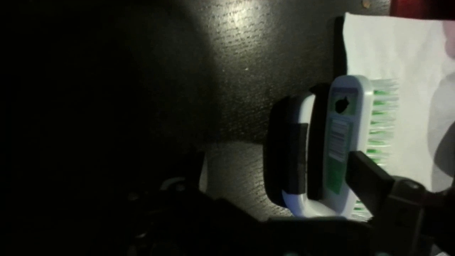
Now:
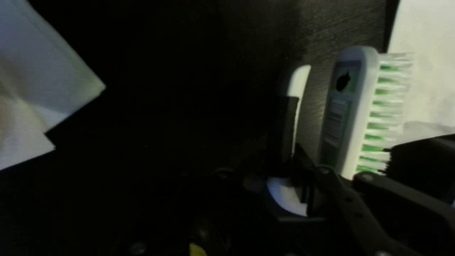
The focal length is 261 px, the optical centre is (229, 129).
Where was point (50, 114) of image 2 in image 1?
out of view
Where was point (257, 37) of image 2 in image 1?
[210, 111]
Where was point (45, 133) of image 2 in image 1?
out of view
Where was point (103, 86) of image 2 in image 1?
out of view
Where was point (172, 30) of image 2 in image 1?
[103, 99]
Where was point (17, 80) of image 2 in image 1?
out of view
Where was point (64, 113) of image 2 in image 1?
out of view
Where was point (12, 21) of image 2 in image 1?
out of view
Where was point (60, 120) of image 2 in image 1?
out of view
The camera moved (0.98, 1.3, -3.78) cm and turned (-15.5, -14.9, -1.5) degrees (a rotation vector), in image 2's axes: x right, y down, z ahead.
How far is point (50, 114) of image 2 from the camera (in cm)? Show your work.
In image 1: out of view, so can't triangulate
Estimated depth ~ 18.3 cm
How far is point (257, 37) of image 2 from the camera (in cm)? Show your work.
In image 1: (210, 111)
Lens distortion: small
With the camera's turn undone = (210, 111) rotated by (15.5, 14.9, 1.5) degrees = (281, 36)
Disparity in x = 281 - 257 = 24 px
Pixels from centre = 281 - 229 = 52 px
Depth = (focal length * move right - pixels from centre * move ahead) / disparity = (261 * 0.98 - 52 * (-3.78)) / 24 = (255.78 - (-196.56)) / 24 = 452.34 / 24 = 18.8 cm
